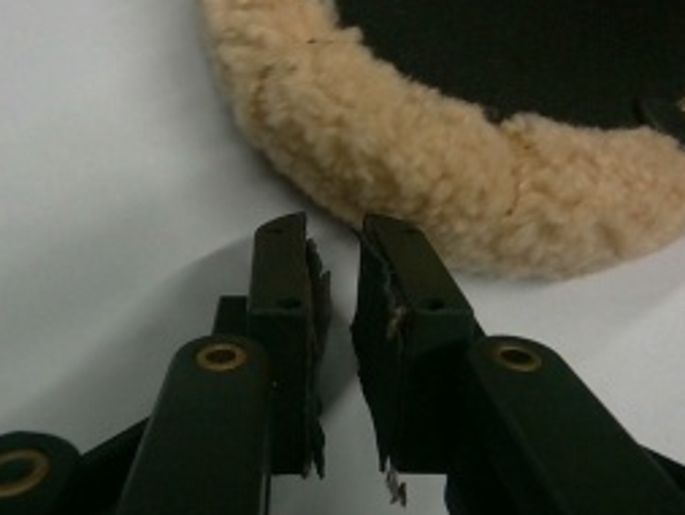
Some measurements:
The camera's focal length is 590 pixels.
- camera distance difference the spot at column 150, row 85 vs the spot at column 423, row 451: 5 centimetres
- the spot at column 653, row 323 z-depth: 13 centimetres
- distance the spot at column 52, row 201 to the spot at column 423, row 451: 8 centimetres
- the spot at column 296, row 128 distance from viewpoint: 9 centimetres
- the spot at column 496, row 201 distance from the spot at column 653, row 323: 5 centimetres
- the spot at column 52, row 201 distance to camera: 11 centimetres
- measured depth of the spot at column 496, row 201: 10 centimetres
